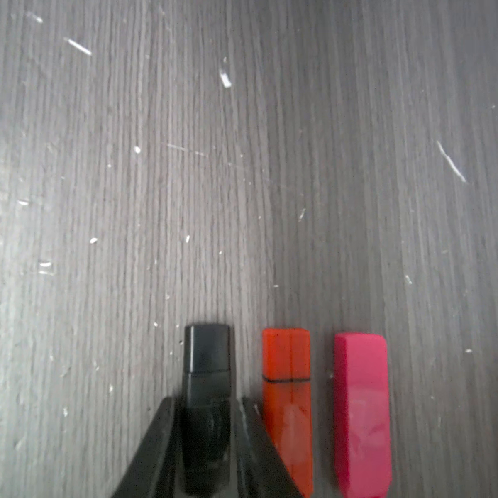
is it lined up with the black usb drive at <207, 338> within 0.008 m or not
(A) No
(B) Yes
A

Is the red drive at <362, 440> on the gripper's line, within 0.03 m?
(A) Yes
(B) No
B

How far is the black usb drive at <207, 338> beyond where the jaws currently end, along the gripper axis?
0.011 m

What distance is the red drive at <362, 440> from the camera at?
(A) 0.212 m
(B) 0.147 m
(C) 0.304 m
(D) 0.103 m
D

